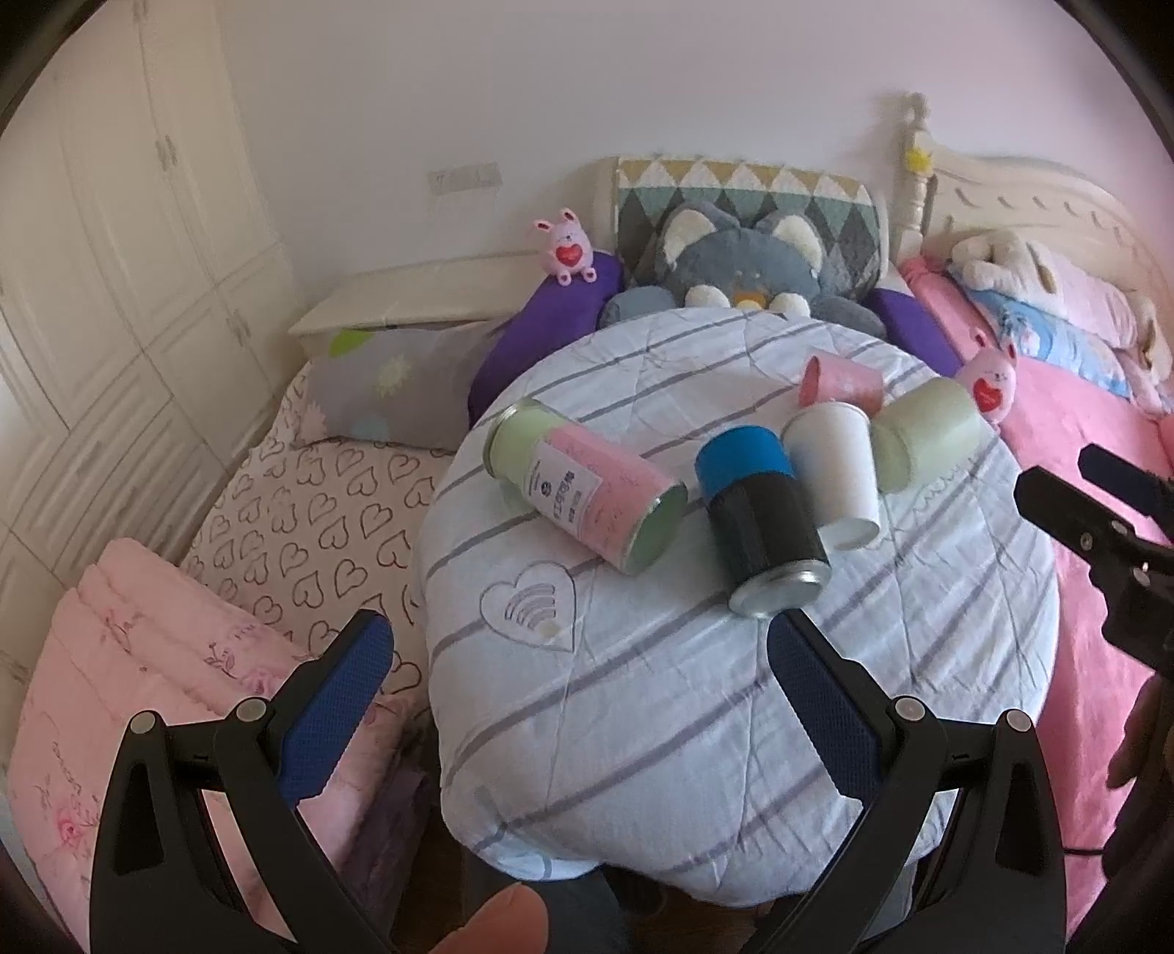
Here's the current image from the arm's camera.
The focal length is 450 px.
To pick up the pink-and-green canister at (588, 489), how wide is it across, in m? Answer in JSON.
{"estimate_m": 0.063}
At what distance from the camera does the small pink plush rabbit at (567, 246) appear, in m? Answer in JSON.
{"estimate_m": 0.877}
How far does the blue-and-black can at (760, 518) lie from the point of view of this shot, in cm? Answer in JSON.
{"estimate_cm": 24.3}
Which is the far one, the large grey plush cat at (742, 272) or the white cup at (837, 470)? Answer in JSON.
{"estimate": "large grey plush cat"}
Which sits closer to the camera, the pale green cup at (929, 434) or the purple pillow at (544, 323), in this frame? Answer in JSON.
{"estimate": "pale green cup"}
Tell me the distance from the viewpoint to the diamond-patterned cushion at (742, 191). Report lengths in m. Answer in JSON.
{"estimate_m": 0.869}
